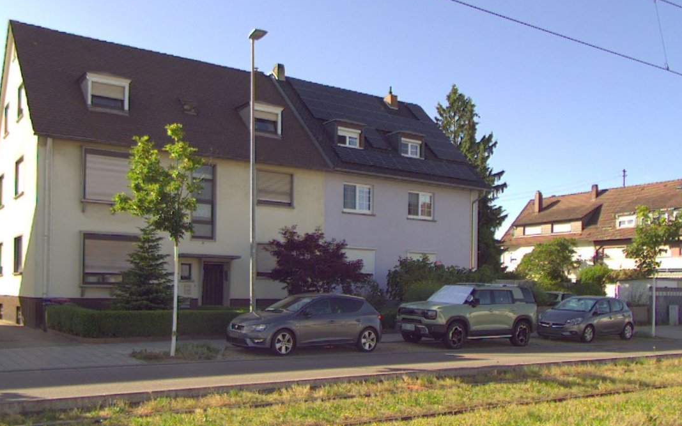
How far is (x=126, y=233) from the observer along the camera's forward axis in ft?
63.9

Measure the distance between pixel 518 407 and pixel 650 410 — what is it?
167cm

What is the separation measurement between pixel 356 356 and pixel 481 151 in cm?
3327

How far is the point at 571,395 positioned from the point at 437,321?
8644 mm

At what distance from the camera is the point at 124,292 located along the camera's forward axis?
18.7 metres

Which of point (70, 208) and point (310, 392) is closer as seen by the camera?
point (310, 392)

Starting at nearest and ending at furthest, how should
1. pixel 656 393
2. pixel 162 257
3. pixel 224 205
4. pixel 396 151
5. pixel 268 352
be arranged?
pixel 656 393 < pixel 268 352 < pixel 162 257 < pixel 224 205 < pixel 396 151

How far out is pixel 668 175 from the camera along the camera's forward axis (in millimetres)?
65192

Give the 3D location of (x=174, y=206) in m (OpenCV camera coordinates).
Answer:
(-3.58, -0.15, 13.23)

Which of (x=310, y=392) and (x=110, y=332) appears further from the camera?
(x=110, y=332)

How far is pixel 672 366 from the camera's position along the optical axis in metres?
13.0

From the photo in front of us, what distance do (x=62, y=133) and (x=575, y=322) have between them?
60.0ft

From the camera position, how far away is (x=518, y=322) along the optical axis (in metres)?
19.9

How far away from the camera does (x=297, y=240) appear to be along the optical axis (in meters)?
23.0

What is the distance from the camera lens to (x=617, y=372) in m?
11.7

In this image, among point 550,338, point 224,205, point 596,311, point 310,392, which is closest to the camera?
point 310,392

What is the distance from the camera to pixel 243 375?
10.3 meters

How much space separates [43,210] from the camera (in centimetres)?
2047

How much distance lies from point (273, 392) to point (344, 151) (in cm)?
2084

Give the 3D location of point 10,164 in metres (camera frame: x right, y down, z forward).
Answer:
(-13.14, -1.94, 23.84)

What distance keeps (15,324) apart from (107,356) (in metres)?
9.44

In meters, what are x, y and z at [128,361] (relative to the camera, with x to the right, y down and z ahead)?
(-4.29, 2.85, 12.08)

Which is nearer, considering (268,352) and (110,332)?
(268,352)
